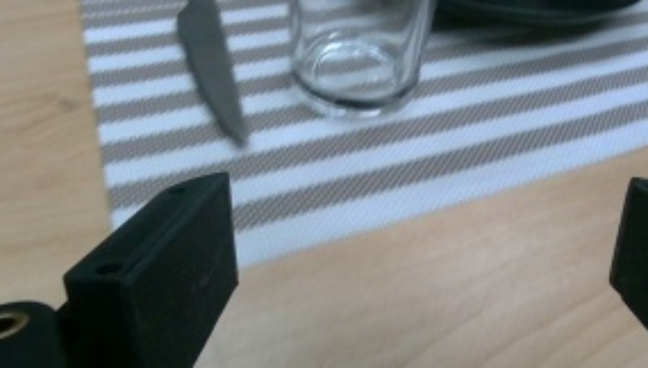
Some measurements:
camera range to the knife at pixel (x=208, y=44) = 237 millimeters.
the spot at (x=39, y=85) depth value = 223 millimeters.
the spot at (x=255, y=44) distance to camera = 245 millimeters.
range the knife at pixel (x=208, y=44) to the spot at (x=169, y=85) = 29 millimeters.
